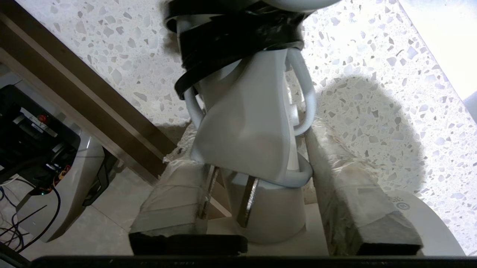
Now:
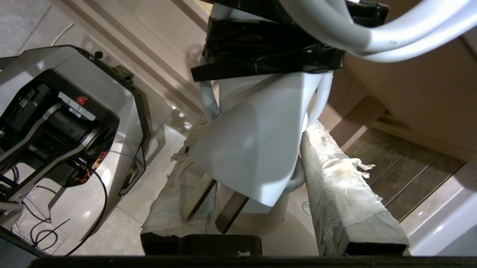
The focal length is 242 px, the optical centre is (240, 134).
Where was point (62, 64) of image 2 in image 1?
[20, 82]
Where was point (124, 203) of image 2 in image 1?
[98, 203]
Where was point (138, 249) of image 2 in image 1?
[110, 245]
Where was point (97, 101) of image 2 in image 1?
[57, 119]
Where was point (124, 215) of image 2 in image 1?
[98, 214]
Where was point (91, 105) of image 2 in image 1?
[52, 123]
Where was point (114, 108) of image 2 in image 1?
[74, 128]
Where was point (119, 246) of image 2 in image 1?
[93, 239]
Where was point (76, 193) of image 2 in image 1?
[40, 201]
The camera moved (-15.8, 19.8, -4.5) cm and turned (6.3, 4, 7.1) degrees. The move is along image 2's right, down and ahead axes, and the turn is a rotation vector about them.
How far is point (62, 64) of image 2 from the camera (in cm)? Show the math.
Match in image 1: (20, 82)
Lens distortion: small
With the camera's turn undone = (20, 82) rotated by (-6.3, -4, -7.1) degrees = (-14, 137)
Parallax in x = -14 − 62 = -76 px
Pixels from centre = -14 − 240 = -254 px
Depth = (focal length × move right − pixels from centre × move ahead) ÷ parallax = (242 × (-15.8) − (-254) × (-4.5)) ÷ (-76) = (-3823.6 − 1143) ÷ (-76) = -4966.6 ÷ (-76) = 65.4 cm
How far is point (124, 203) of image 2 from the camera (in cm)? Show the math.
Match in image 1: (98, 203)
Lens distortion: small
With the camera's turn undone = (98, 203) rotated by (-6.3, -4, -7.1) degrees = (80, 257)
Parallax in y = 257 − 203 = 54 px
Pixels from centre = 257 − 134 = 123 px
Depth = (focal length × move down − pixels from centre × move ahead) ÷ parallax = (242 × 19.8 − 123 × (-4.5)) ÷ 54 = (4791.6 − (-553.5)) ÷ 54 = 5345.1 ÷ 54 = 99.0 cm
